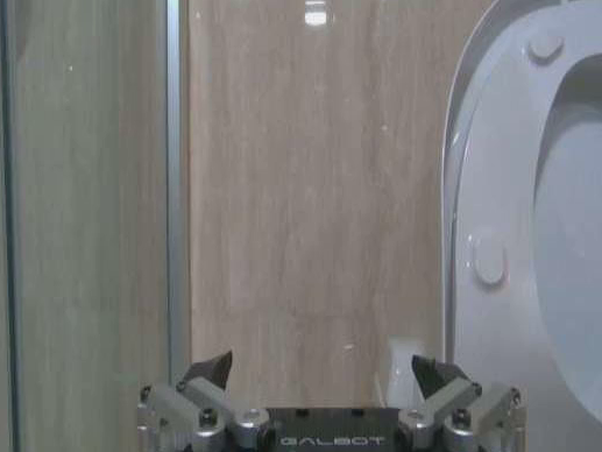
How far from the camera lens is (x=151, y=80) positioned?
746mm

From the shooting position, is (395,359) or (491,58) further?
(395,359)

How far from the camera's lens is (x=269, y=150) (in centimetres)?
75.3

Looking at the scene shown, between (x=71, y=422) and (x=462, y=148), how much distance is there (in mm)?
796

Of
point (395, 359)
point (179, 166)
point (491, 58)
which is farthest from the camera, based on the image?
point (179, 166)

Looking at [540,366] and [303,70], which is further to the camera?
[303,70]

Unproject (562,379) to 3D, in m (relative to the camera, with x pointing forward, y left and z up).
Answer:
(0.362, -0.260, -0.114)

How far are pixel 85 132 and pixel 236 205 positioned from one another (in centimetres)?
31.8

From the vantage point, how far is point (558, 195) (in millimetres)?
430

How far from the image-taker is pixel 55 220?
76.2cm

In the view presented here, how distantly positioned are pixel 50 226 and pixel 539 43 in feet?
2.80

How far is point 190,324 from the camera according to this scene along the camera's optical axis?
73.9 cm

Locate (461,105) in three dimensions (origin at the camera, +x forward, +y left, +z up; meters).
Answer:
(0.448, -0.191, 0.107)

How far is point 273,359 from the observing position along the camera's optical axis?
0.74 metres

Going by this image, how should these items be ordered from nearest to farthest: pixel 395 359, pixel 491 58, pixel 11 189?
1. pixel 11 189
2. pixel 491 58
3. pixel 395 359

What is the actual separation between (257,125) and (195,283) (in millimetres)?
266

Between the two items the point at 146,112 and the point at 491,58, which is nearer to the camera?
the point at 491,58

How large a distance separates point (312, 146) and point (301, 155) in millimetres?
27

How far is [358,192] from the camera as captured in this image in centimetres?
73.6

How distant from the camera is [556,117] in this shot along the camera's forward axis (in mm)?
431

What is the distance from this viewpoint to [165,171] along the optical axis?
71.9 centimetres

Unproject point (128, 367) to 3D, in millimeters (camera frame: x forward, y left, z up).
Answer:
(686, 316, -195)

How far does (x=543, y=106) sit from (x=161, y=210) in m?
0.62
